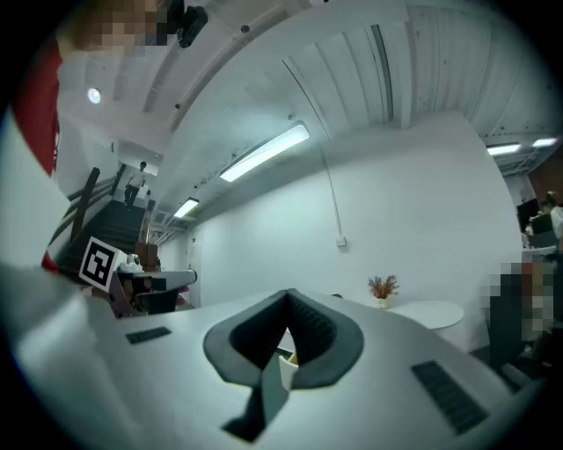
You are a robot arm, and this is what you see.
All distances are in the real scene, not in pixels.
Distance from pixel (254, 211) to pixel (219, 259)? roughly 1.22 meters
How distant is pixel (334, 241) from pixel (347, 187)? roughly 0.60 meters
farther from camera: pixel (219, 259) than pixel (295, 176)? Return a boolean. true
